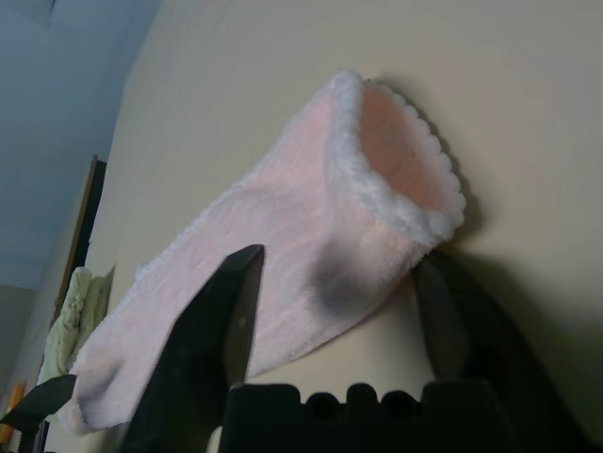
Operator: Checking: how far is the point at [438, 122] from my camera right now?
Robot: 0.13 meters
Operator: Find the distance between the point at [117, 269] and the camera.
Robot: 0.54 meters
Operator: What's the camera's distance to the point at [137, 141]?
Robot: 0.74 meters
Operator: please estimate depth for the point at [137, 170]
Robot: 0.64 meters
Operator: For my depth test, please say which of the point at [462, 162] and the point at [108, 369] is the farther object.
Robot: the point at [108, 369]
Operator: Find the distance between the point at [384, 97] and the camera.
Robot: 0.13 meters
